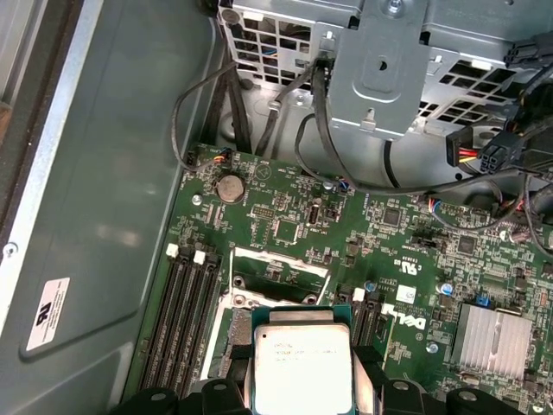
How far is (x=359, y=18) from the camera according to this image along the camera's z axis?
18.8 cm

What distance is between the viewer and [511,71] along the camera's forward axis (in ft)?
0.617

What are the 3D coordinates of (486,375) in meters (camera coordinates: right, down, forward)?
(0.151, 0.117, 0.242)

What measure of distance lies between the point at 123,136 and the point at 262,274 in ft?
0.448

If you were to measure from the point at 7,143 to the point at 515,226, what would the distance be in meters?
0.304

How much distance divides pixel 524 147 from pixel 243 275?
7.64 inches

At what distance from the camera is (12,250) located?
0.112 metres

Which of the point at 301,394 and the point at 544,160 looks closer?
the point at 301,394

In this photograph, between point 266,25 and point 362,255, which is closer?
point 266,25

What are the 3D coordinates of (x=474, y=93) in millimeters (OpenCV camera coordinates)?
(128, -76, 218)

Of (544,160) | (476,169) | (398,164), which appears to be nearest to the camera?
(544,160)

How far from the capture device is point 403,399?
0.097 meters

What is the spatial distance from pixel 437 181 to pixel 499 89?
8.3 cm

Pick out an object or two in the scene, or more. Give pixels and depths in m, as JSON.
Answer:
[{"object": "raised cover", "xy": [278, 260], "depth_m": 0.257}, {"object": "chip", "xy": [302, 367], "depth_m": 0.138}]

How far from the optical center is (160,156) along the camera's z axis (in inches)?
8.88

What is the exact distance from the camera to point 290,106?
283mm

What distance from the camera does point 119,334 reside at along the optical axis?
8.97 inches

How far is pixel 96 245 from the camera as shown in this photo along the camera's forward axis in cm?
17.6
